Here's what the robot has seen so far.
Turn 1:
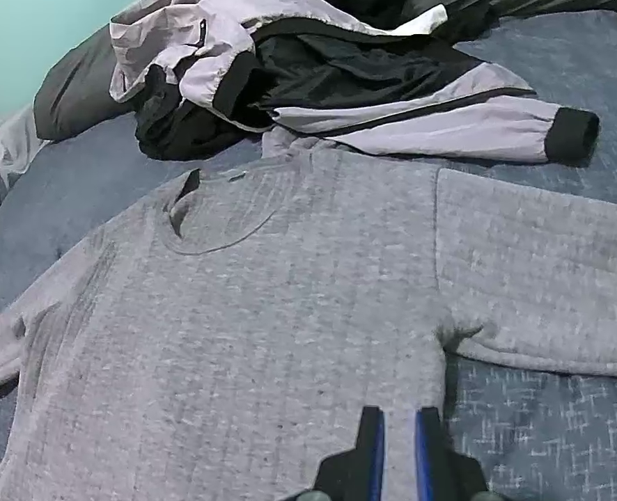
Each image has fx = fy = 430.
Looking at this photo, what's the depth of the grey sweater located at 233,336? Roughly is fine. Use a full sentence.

The grey sweater located at 233,336 is at a depth of 13in.

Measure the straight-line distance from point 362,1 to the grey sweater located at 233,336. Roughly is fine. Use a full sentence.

The distance separating point 362,1 and the grey sweater located at 233,336 is roughly 23in.

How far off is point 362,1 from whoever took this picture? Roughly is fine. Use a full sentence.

From the viewpoint of this photo, point 362,1 is 25in away.

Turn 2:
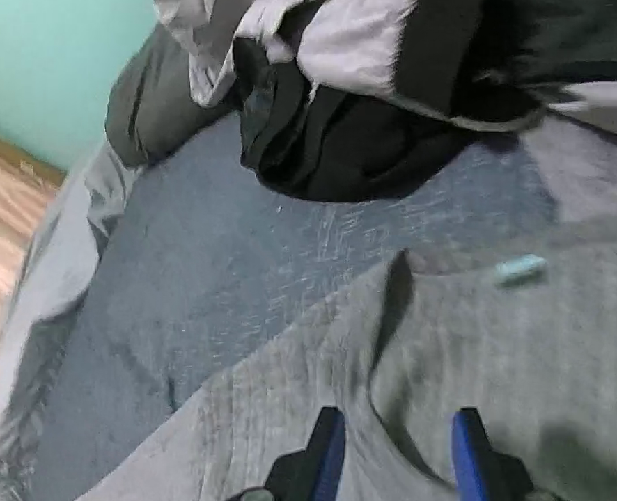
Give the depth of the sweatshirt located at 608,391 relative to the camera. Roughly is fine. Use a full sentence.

The camera depth at the sweatshirt located at 608,391 is 5in.

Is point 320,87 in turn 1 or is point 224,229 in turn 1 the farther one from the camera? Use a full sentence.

Of point 320,87 in turn 1 and point 224,229 in turn 1, the one with the larger depth is point 320,87 in turn 1.

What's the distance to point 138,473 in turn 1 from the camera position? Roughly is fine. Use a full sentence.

The depth of point 138,473 in turn 1 is 11in.

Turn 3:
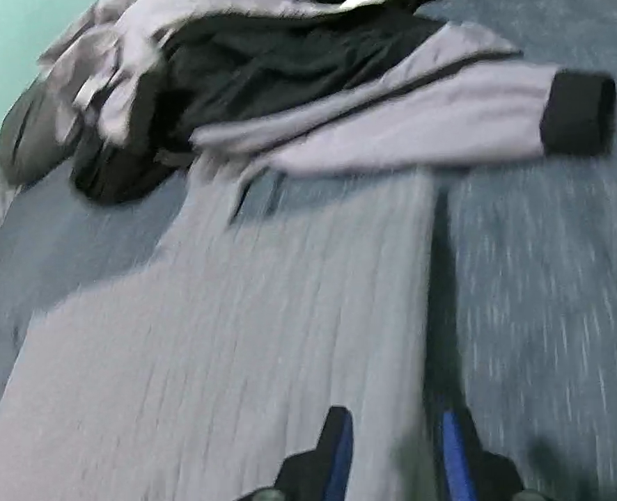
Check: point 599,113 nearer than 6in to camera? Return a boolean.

False

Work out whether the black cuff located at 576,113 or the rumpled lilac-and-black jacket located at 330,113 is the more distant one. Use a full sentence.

Checking the black cuff located at 576,113 against the rumpled lilac-and-black jacket located at 330,113, the farther from the camera turns out to be the rumpled lilac-and-black jacket.

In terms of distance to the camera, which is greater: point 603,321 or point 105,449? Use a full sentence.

Checking point 603,321 against point 105,449, the farther from the camera turns out to be point 105,449.

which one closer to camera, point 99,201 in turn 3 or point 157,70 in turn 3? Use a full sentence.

Of point 99,201 in turn 3 and point 157,70 in turn 3, the camera is closer to point 157,70 in turn 3.

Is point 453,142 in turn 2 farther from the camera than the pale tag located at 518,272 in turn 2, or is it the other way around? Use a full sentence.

Ranking point 453,142 in turn 2 and the pale tag located at 518,272 in turn 2 by depth, the farther comes out as point 453,142 in turn 2.

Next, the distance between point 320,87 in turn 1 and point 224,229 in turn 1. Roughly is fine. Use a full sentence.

Taking depth into account, point 320,87 in turn 1 and point 224,229 in turn 1 are 8in apart.

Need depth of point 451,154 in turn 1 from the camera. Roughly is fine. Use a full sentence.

The z-distance from the camera to point 451,154 in turn 1 is 15in.

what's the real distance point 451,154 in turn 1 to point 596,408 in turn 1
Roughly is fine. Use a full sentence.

Point 451,154 in turn 1 and point 596,408 in turn 1 are 10in apart.

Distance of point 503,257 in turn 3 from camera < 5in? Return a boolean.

False

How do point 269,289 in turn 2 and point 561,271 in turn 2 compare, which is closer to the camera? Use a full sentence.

Of point 561,271 in turn 2 and point 269,289 in turn 2, the one nearer the lens is point 561,271 in turn 2.

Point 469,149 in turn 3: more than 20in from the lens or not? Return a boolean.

False

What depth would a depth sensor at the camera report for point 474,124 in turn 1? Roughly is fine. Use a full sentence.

The camera is separated from point 474,124 in turn 1 by 16in.

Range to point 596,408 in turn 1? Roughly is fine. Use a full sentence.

Point 596,408 in turn 1 appears at a camera distance of 8in.

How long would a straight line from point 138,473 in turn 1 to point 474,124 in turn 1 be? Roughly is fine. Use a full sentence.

Taking depth into account, point 138,473 in turn 1 and point 474,124 in turn 1 are 17in apart.

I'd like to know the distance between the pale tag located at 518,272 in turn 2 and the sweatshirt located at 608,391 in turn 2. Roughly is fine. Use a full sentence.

The pale tag located at 518,272 in turn 2 and the sweatshirt located at 608,391 in turn 2 sit about 3in from each other.

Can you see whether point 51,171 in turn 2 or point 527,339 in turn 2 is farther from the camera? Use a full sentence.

Of point 51,171 in turn 2 and point 527,339 in turn 2, the one with the larger depth is point 51,171 in turn 2.

